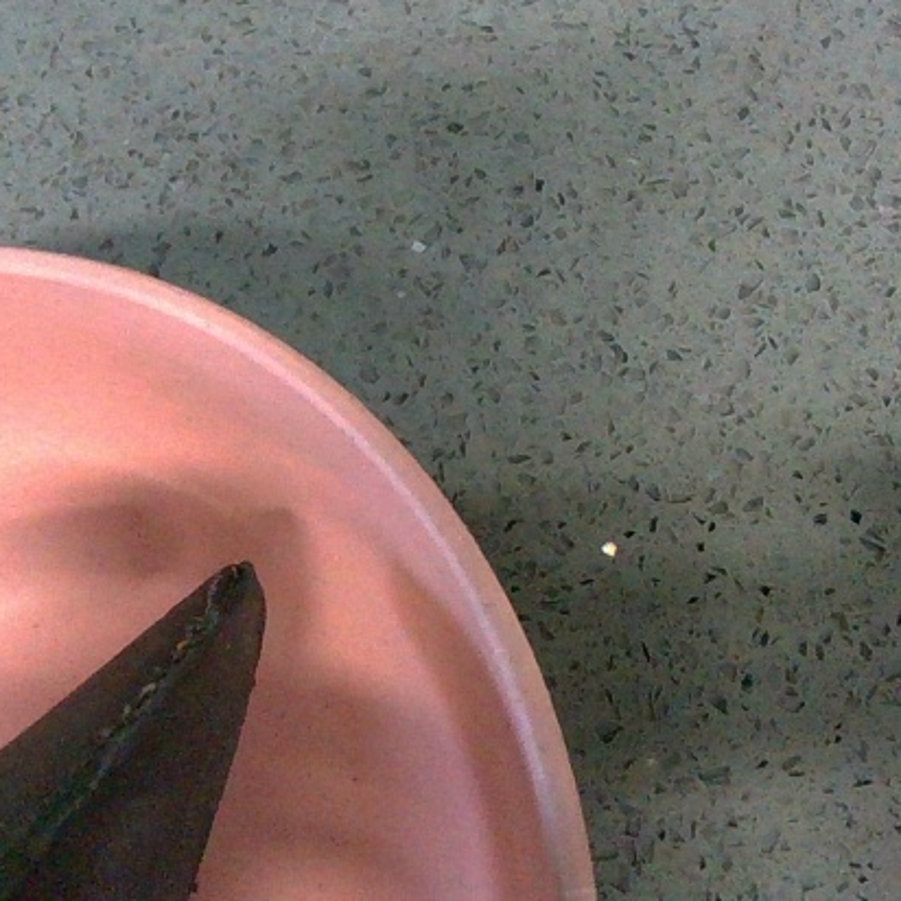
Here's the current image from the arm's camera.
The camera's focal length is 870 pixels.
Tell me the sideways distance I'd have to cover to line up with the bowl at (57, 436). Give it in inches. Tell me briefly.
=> 2.7 inches to the left, more or less.
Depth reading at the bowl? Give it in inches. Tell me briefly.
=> The camera is 4.5 inches from the bowl.
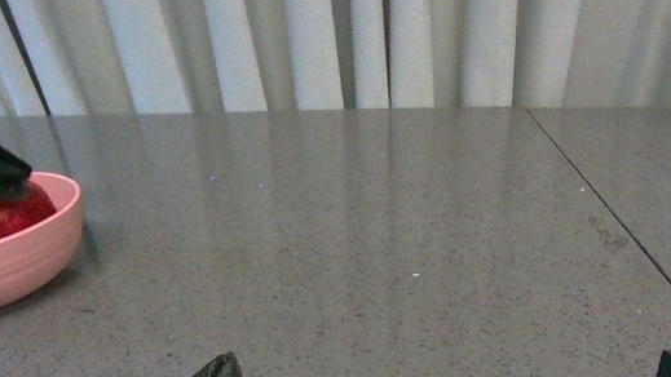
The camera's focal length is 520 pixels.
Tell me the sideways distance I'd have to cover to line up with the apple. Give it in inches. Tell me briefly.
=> 9.7 inches to the left, more or less.
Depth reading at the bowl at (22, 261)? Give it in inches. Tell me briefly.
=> The camera is 11.7 inches from the bowl.
